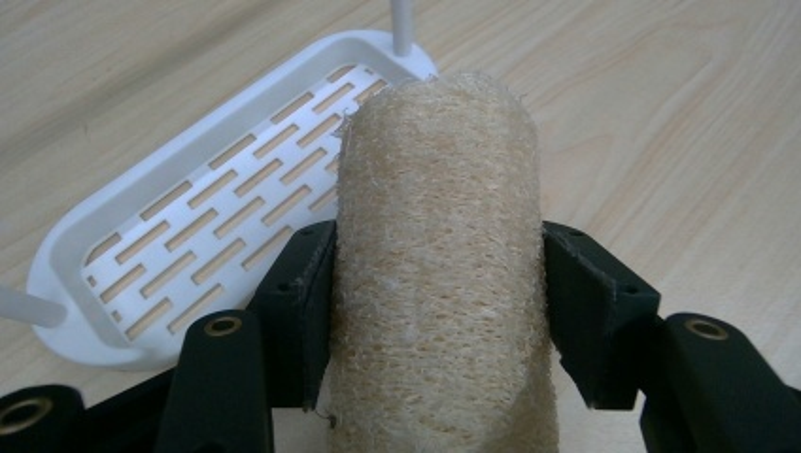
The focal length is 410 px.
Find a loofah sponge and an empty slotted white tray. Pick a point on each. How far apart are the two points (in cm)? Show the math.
Loofah sponge: pixel (435, 255), depth ≈ 6.6 cm
Empty slotted white tray: pixel (142, 255), depth ≈ 15.1 cm
Offset across the image ≈ 10.1 cm
Depth offset = 15.1 - 6.6 = 8.5 cm
Total distance = √(offset across the image² + depth offset²) = √(10.1² + 8.5²) = 13.2 cm
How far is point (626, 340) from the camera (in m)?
0.07
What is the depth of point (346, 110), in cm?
17.7
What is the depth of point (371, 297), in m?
0.07
